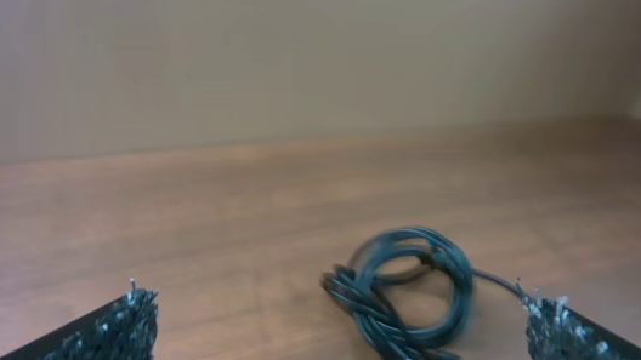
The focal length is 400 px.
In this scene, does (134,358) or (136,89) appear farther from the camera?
(136,89)

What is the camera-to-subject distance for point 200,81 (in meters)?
0.582

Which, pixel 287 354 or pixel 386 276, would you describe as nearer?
pixel 287 354

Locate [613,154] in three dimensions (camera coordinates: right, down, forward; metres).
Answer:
(0.560, -0.049, 0.707)

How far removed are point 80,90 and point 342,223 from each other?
0.392 metres

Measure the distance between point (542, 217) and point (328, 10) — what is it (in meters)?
0.427

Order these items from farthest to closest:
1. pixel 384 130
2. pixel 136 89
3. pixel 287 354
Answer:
pixel 384 130 → pixel 136 89 → pixel 287 354

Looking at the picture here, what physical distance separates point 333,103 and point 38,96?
410mm

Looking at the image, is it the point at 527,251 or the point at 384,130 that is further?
the point at 384,130

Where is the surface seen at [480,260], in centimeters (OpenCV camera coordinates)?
(18.7, 9.4, 44.9)

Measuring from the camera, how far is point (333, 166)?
61.0cm

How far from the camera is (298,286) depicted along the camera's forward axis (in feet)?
1.335

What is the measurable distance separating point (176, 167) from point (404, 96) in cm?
39.9

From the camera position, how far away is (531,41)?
0.710 metres

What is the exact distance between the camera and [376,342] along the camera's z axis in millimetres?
339

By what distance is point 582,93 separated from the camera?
0.823 metres

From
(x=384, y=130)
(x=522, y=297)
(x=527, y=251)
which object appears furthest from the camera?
(x=384, y=130)

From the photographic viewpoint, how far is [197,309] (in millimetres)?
378

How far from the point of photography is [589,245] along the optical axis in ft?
1.574

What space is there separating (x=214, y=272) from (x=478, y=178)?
415mm

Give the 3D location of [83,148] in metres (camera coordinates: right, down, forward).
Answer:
(-0.340, -0.046, 0.587)

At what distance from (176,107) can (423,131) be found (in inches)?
16.95

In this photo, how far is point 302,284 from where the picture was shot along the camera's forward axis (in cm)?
40.9
